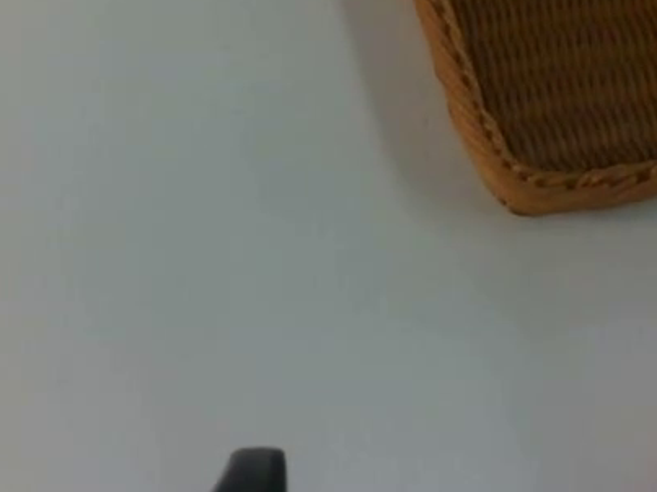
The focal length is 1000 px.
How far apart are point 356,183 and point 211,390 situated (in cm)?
11.7

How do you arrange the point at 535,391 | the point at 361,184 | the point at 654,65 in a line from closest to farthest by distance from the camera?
the point at 535,391 < the point at 361,184 < the point at 654,65

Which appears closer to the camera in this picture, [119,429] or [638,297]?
[119,429]

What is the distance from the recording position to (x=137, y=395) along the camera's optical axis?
0.408m

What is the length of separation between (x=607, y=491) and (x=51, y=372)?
0.764 ft

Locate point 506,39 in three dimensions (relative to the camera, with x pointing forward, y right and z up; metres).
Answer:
(0.488, 0.086, 0.100)

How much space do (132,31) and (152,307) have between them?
14.0 cm

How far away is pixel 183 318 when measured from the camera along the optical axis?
42.3cm

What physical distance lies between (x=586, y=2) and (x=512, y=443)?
227mm

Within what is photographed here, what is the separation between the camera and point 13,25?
0.470 meters

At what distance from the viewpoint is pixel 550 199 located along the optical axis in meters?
0.394

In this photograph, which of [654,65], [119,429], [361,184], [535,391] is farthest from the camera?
[654,65]

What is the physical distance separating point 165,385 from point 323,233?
0.097 meters

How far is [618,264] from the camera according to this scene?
458 mm

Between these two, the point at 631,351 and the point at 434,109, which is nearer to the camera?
the point at 631,351

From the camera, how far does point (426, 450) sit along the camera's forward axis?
413 millimetres

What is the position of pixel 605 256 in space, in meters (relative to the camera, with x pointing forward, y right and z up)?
(0.459, 0.126, -0.005)

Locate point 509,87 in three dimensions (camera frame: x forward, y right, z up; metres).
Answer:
(0.477, 0.086, 0.076)

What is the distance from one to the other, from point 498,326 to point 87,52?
22.8 cm

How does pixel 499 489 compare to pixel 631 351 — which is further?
pixel 631 351

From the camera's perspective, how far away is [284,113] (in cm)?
46.8

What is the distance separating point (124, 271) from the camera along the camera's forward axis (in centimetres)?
42.8

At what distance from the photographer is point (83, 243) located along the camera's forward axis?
1.413 feet
